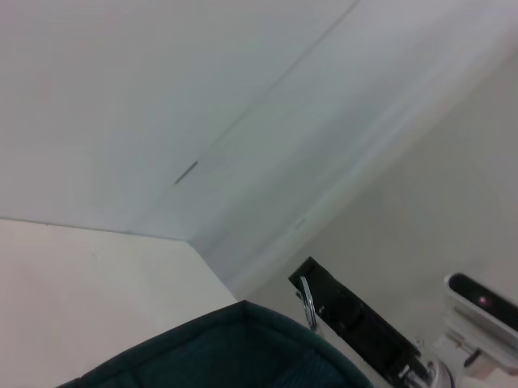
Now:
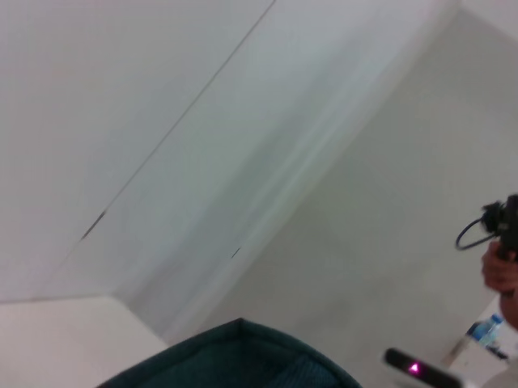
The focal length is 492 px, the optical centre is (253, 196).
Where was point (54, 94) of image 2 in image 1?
[176, 48]
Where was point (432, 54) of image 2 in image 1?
out of view
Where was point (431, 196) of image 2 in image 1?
[507, 191]
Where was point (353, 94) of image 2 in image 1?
[439, 76]
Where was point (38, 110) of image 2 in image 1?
[161, 61]
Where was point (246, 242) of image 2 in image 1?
[311, 213]
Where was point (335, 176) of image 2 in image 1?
[408, 159]
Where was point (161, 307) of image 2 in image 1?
[226, 262]
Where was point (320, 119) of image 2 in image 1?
[402, 98]
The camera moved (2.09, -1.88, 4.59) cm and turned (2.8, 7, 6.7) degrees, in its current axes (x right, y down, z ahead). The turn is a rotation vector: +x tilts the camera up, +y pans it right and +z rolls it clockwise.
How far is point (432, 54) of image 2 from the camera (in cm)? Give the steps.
Match in image 1: out of view, so can't triangulate
Depth ≈ 166.9 cm
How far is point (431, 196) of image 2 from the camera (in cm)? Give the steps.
Match in image 1: (507, 191)
Lens distortion: small
Corrected for the turn = (507, 191) rotated by (-2.8, -7, -6.7) degrees = (434, 190)
Disparity in y = 190 - 196 = -6 px, too small to triangulate
Depth ≈ 163.9 cm
